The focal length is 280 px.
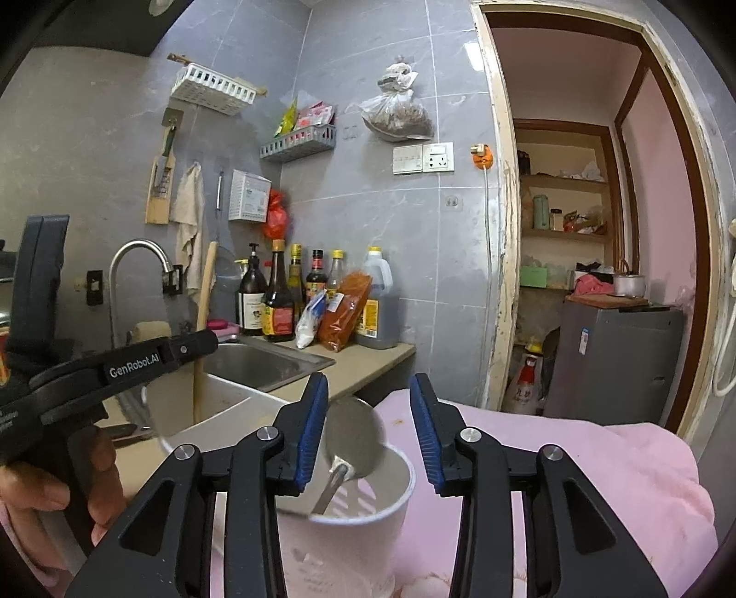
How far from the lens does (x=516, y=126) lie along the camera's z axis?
1472mm

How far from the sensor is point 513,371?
1551 mm

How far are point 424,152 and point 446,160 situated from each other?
65 millimetres

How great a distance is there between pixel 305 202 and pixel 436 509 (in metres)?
0.892

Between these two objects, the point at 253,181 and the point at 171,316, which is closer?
the point at 171,316

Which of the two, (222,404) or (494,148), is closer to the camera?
(222,404)

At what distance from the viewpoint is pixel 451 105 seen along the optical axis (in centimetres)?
59.9

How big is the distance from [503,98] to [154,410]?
0.893 meters

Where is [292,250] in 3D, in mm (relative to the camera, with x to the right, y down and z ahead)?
(-222, -172, 832)

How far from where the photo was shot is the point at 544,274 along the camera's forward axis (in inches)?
58.02

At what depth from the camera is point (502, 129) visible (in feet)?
1.831

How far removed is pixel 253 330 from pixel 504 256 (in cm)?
67.8

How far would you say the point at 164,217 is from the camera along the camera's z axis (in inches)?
22.50

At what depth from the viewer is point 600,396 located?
753 millimetres

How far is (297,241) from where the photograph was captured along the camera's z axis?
35.46 inches

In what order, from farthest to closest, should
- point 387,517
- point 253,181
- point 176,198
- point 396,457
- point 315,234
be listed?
point 315,234 → point 253,181 → point 176,198 → point 396,457 → point 387,517

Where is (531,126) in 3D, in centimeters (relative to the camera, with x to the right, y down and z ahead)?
(114.6, -125.2, 140.7)

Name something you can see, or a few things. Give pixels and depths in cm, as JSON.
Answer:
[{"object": "sauce bottles", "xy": [277, 306], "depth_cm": 68.6}]
